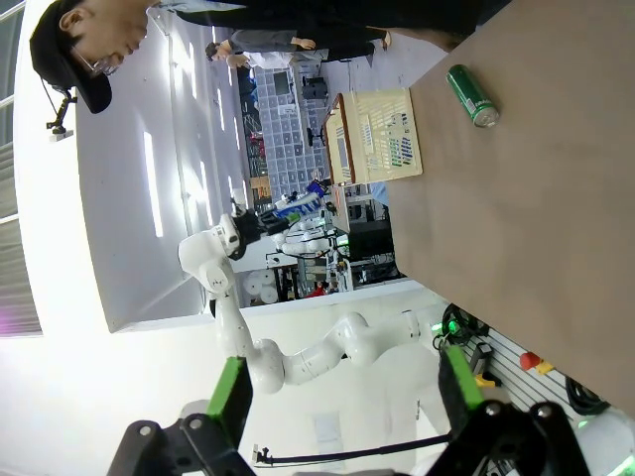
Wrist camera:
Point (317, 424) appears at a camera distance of 2.20 meters.
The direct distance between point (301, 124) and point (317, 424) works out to 5.27 meters.
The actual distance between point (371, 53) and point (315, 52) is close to 0.66 meters.
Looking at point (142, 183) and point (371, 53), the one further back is point (371, 53).
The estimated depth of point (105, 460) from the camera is 2.13 meters.
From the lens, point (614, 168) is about 0.31 meters away.
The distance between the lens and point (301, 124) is 6.22 meters.
